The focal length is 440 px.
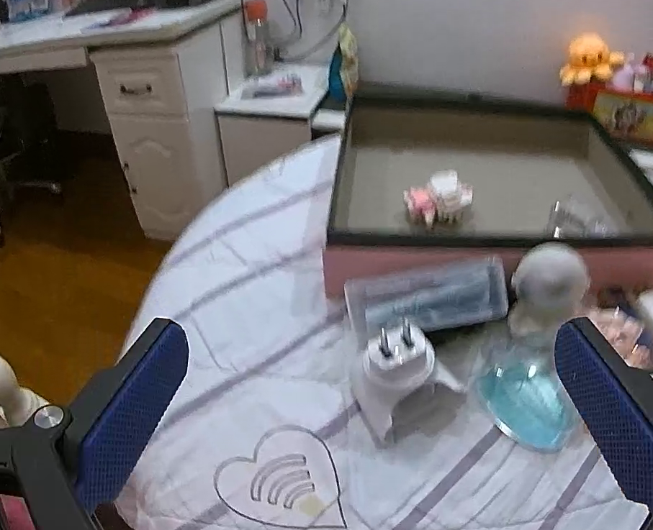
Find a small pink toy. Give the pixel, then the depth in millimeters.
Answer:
(440, 199), 348 millimeters

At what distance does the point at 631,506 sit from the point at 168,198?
1.36 m

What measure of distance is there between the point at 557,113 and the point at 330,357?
14.59 inches

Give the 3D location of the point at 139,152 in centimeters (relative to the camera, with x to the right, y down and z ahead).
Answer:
(-56.5, -31.7, 121.2)

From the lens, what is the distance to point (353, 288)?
0.867 feet

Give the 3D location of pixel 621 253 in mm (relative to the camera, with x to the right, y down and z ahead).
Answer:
(207, -1, 265)

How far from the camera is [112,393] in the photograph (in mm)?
80

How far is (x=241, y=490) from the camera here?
0.21 metres

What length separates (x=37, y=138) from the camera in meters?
1.43

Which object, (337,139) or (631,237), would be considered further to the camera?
(337,139)

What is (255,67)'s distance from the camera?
4.454 ft

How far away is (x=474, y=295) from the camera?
0.25 meters

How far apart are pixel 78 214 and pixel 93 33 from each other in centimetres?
80.3

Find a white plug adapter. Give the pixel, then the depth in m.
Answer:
(397, 368), 0.214 m

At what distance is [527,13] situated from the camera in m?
1.13

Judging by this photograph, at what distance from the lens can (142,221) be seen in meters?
1.42

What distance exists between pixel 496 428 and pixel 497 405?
1.5 centimetres

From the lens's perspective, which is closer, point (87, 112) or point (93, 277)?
point (93, 277)

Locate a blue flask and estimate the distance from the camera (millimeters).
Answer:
(526, 390), 245 millimeters

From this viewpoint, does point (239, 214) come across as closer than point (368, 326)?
No

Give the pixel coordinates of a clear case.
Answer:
(425, 300)
